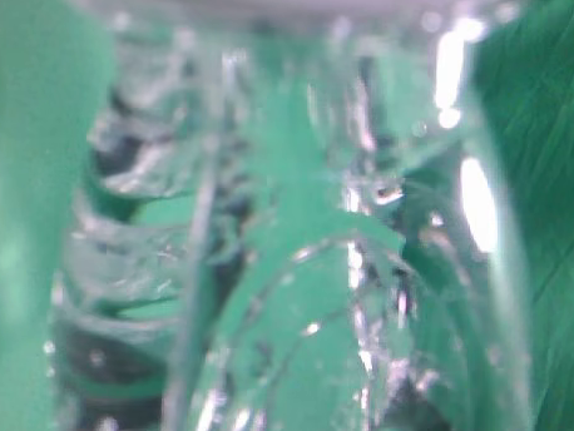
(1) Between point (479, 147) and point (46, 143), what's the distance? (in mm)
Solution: ~364 millimetres
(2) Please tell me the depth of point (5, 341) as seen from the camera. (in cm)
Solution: It's roughly 16.8 centimetres from the lens.
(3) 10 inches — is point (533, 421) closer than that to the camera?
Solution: no
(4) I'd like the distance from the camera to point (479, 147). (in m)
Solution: It's about 0.464 metres away.
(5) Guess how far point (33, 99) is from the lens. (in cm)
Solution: Maybe 16.0 centimetres.
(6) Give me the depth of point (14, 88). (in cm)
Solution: I'd say 15.5 centimetres.
